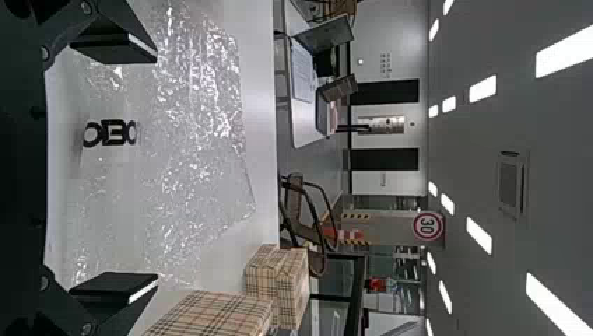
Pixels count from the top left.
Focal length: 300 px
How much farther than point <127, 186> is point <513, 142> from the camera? roughly 11.7 feet
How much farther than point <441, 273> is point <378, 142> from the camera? roughly 5.5 feet
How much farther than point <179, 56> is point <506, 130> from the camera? roughly 12.1 feet
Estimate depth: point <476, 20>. roughly 16.8 feet
